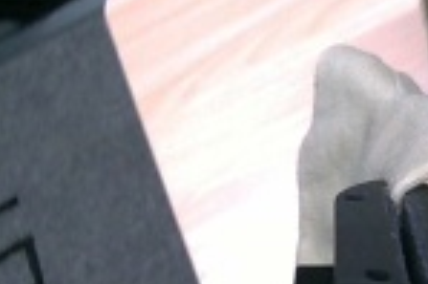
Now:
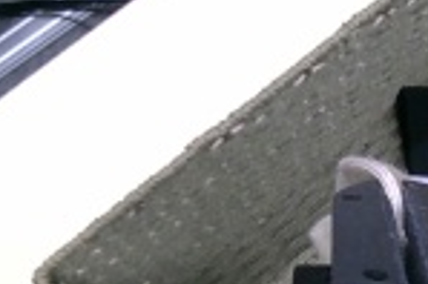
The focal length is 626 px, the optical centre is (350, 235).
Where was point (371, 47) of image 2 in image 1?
out of view
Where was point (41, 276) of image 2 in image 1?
out of view
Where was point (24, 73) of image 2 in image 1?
out of view
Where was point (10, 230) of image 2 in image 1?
out of view
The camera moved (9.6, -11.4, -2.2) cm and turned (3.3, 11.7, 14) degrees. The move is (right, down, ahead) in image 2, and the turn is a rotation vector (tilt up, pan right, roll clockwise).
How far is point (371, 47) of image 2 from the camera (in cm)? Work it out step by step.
Match in image 1: out of view, so can't triangulate
Estimated depth ~ 33.7 cm
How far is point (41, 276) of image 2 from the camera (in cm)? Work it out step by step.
Match in image 1: out of view, so can't triangulate
Estimated depth ~ 28.7 cm
